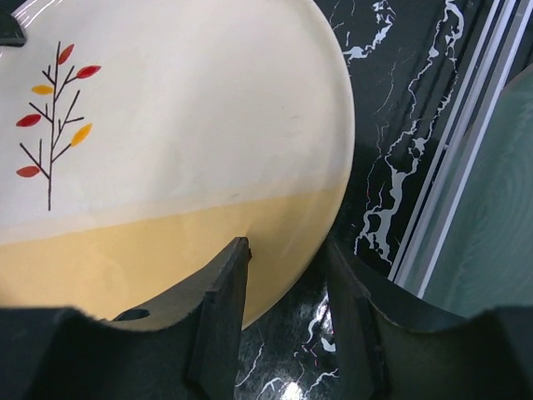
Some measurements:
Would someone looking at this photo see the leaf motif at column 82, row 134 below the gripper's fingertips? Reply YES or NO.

NO

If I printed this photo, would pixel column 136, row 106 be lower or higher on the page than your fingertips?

higher

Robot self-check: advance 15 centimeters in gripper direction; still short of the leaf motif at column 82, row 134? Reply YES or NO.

NO

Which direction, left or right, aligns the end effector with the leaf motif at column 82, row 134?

left

